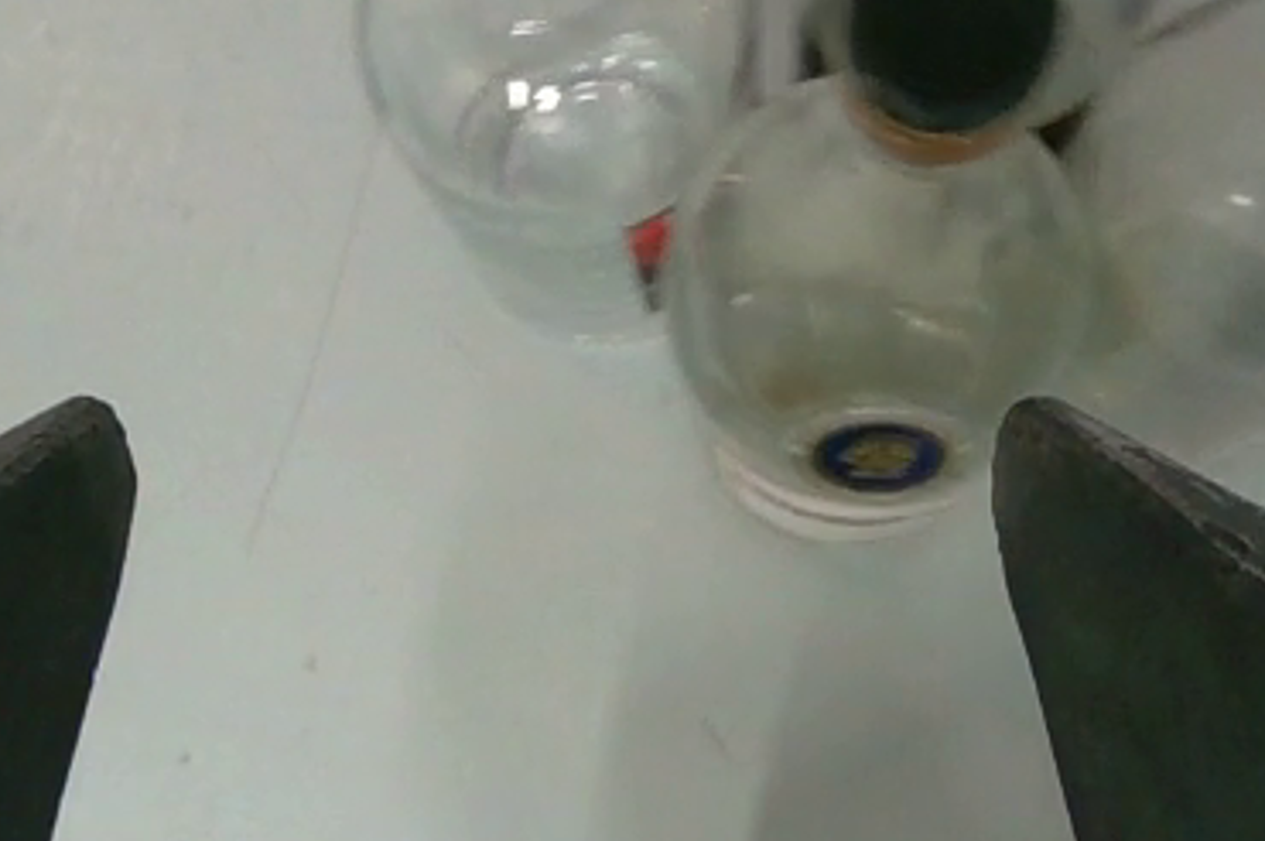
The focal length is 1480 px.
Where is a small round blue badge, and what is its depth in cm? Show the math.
Position in the image: (873, 456)
Endpoints: (811, 458), (945, 458)
Apparent size = 945 − 811 = 134 px
Real size ≈ 2.6 cm
Distance from the camera = focal length × real size ÷ apparent size = 1480 × 2.6 ÷ 134 = 28.7 cm
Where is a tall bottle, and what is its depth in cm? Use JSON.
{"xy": [552, 5], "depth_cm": 30.2}
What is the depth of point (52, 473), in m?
0.127
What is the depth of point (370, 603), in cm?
43.1
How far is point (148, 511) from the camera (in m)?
0.447
